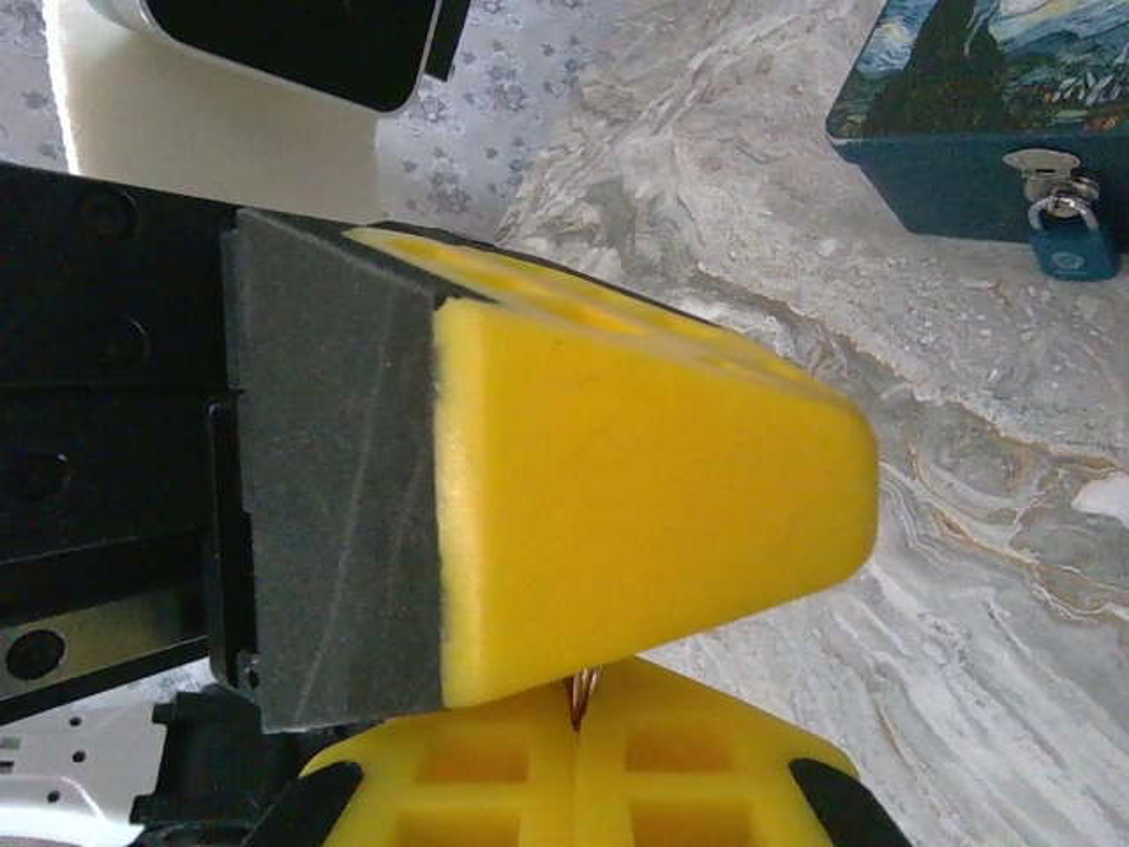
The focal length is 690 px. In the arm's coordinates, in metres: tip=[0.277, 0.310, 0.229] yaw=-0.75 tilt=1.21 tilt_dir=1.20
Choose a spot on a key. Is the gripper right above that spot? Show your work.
Key: at (575, 696)
Spot straight below the gripper: (574, 685)
Gap right in the picture ~ 0.012 m
Gap up in the picture ~ -0.005 m
Picture right, in the arm's axes = (cos(yaw), sin(yaw)) = (cos(-0.75), sin(-0.75)) = (0.732, -0.682)
Picture up, in the arm's axes = (-sin(yaw), cos(yaw)) = (0.682, 0.732)
Move = gap right * picture right + gap up * picture up = 0.012 * (0.732, -0.682) + (-0.005) * (0.682, 0.732) = (0.005, -0.012) m
New position = tip + move = (0.277, 0.310) + (0.005, -0.012) = (0.282, 0.298) m
Distance to move = sqrt(0.005**2 + (-0.012)**2) = 0.013 m
Lined up (within 0.02 m)? 0.013 < 0.02, so yes
